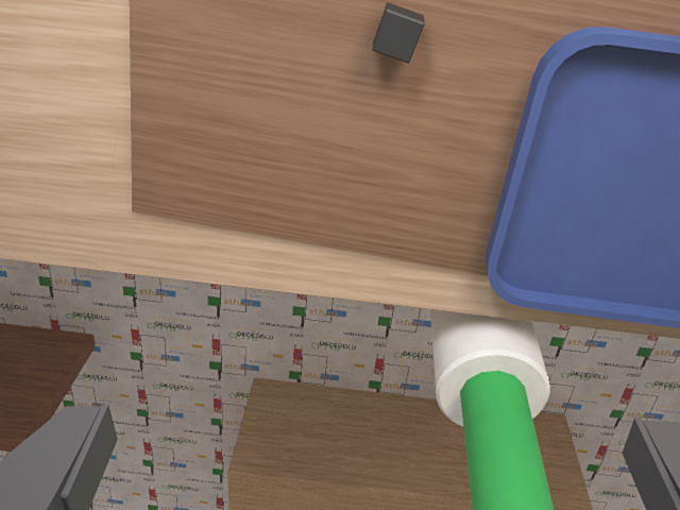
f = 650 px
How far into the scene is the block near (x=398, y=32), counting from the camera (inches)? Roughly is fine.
15
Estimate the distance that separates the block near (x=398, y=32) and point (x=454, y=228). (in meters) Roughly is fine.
0.15
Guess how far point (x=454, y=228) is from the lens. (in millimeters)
462
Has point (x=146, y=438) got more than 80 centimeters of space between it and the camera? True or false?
True.
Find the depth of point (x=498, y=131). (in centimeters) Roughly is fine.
42
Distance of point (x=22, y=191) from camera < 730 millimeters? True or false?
True.
